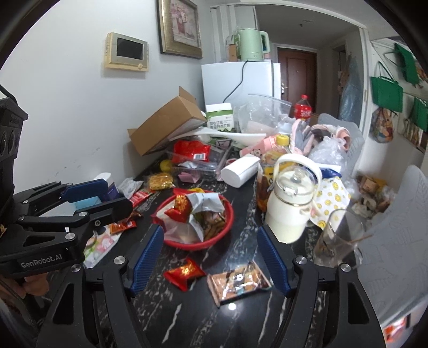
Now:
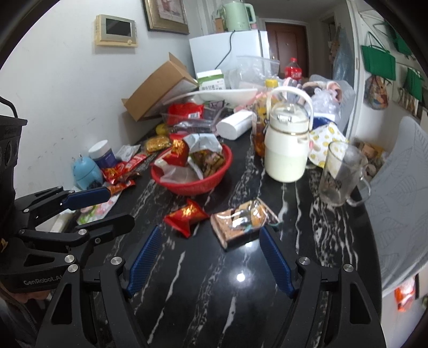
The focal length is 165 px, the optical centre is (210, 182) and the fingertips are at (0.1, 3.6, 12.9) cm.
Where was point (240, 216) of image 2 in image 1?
[234, 280]
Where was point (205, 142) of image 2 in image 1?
[208, 203]
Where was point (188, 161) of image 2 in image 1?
[190, 220]
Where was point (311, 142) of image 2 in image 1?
[313, 209]
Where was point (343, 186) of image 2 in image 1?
[337, 255]
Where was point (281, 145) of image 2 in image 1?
[283, 214]
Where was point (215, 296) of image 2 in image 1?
[205, 343]
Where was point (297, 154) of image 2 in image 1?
[298, 222]
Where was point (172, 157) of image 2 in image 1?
[174, 213]
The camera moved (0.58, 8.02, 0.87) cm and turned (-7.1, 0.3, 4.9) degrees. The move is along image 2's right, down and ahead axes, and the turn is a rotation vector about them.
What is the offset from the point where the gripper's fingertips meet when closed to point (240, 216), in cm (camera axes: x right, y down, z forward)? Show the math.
Match in image 1: (234, 280)
Lens distortion: too large to triangulate
Depth by eye ≈ 26.6 cm
Right of the camera = (x − centre x) × depth / focal length = (240 − 210) × 26.6 / 165 = 4.8 cm
Down from the camera = (y − centre y) × depth / focal length = (216 − 182) × 26.6 / 165 = 5.5 cm
Offset = (right, down, depth) − fingertips = (4.8, 5.5, 26.6) − (0.1, 3.6, 12.9) = (4.7, 1.9, 13.7) cm
Would closing now pinch that exact spot? no
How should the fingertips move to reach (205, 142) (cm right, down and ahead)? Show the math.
Match in image 1: (208, 203)
Lens distortion: small
Without the rotation = (208, 203) rotated by (7.1, -0.3, -4.9) degrees = (208, 183)
Parallax in y = 183 − 142 = 41 px
Pixels from centre = 183 − 182 = 1 px
Depth = (focal length × move down − pixels from centre × move ahead) / parallax = (165 × 8.02 − 1 × 0.87) / 41 = (1323.3 − 0.87) / 41 = 1322.43 / 41 = 32.3 cm
Right of the camera ≈ -1.0 cm
Down from the camera ≈ -8.1 cm
Offset = (right, down, depth) − fingertips = (-1.0, -8.1, 32.3) − (0.1, 3.6, 12.9) = (-1.1, -11.7, 19.4) cm
Would closing now pinch that exact spot? no
